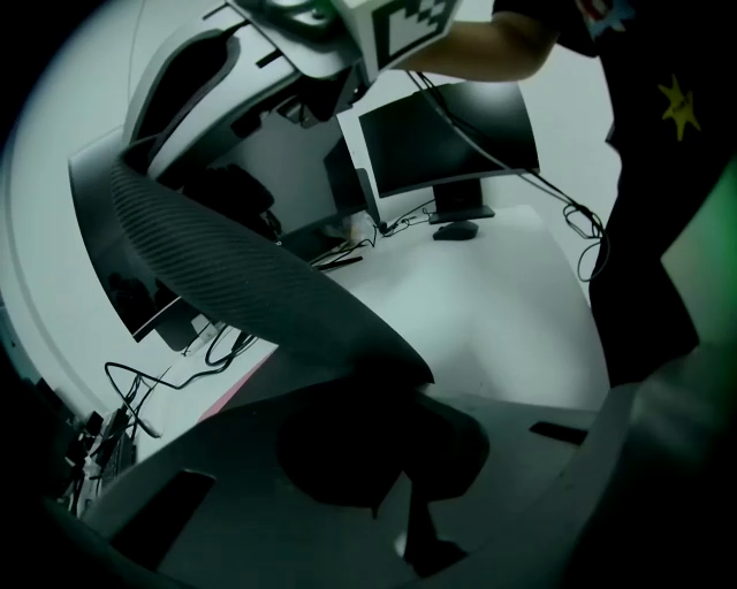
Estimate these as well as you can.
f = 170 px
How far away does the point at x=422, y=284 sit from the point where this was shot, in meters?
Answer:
The point at x=422, y=284 lies at roughly 0.249 meters from the camera.
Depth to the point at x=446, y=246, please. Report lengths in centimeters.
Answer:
Relative to the camera, the point at x=446, y=246 sits at a depth of 34.5 centimeters.
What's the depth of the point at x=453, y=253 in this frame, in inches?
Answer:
The point at x=453, y=253 lies at roughly 12.2 inches from the camera.
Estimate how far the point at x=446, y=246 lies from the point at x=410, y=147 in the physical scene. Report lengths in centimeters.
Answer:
From the point at x=410, y=147 to the point at x=446, y=246 it is 39.5 centimeters.
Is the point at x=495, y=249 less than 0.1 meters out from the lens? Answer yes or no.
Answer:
no
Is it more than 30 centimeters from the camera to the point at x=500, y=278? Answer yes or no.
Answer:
no
